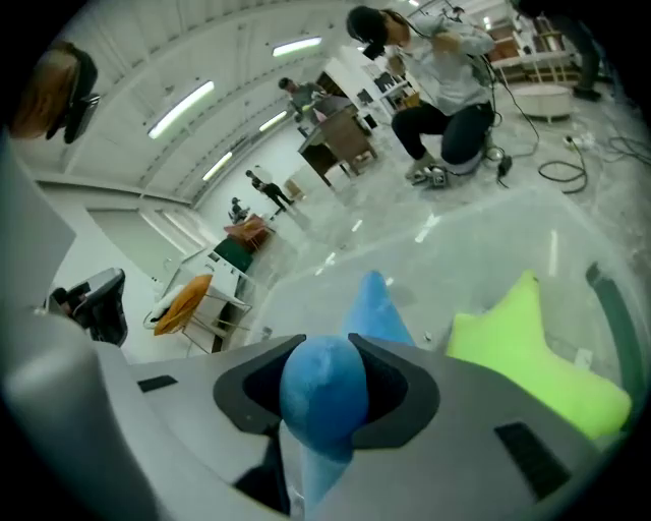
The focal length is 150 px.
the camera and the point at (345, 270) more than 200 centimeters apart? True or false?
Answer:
False.
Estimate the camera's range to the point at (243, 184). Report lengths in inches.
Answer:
Around 193.2 inches.
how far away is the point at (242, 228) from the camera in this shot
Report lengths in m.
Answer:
Around 2.680 meters.
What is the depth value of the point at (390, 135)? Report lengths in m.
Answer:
Around 2.272 meters.
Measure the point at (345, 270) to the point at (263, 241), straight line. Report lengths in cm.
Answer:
Around 307.3 centimeters.
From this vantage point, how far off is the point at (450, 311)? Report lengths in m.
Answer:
Around 0.327 meters.
